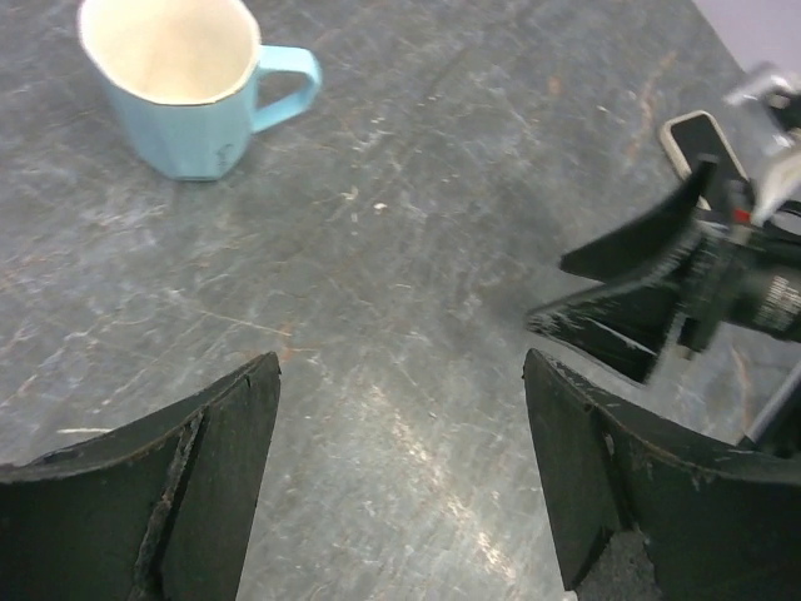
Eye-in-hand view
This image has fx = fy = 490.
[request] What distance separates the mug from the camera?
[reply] 28.8 centimetres.
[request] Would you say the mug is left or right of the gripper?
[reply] Left.
